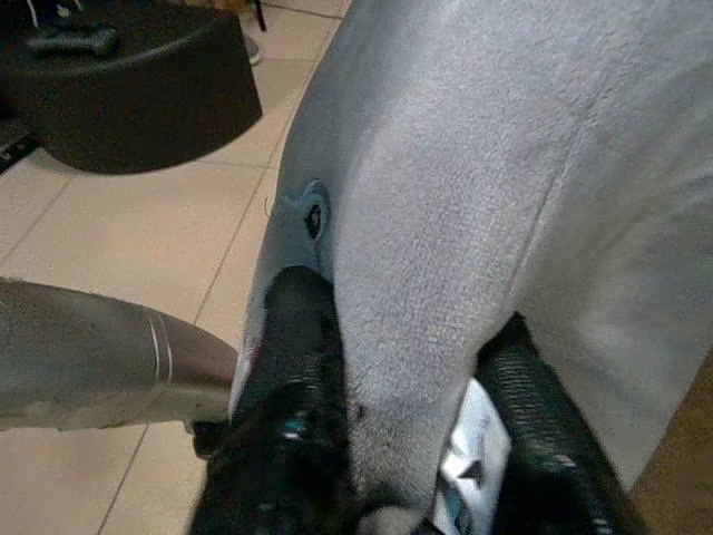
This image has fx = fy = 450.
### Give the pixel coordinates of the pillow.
(467, 166)

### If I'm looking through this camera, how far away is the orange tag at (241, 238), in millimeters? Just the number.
Orange tag not visible

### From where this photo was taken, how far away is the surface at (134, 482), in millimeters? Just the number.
777

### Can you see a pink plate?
No

